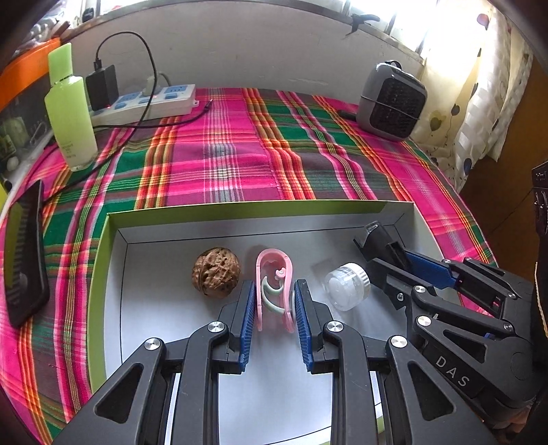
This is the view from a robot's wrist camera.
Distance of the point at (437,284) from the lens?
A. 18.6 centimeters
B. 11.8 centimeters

B

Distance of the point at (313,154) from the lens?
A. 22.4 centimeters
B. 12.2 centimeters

A

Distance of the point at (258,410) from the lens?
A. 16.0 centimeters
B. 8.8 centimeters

B

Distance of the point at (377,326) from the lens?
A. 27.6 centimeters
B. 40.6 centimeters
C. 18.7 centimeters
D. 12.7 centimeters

D

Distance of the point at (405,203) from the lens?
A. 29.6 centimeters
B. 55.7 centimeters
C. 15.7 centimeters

C

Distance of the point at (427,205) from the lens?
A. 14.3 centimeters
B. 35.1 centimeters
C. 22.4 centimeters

C

